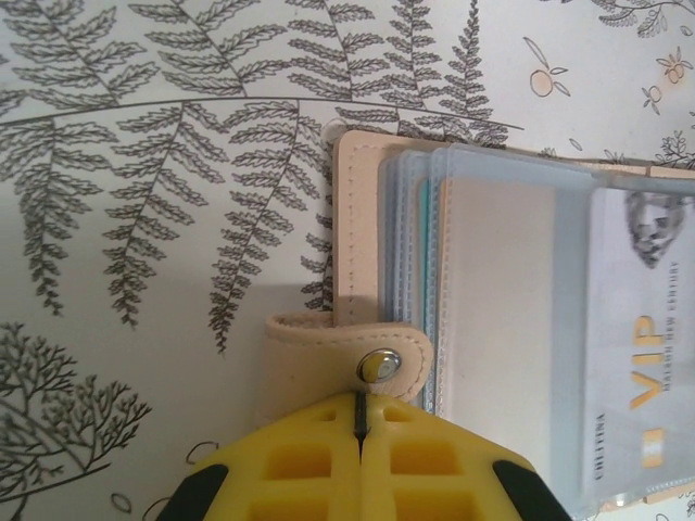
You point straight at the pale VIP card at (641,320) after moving 8.0 centimeters right and 0.5 centimeters up.
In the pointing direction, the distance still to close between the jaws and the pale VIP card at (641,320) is 3.0 centimeters.
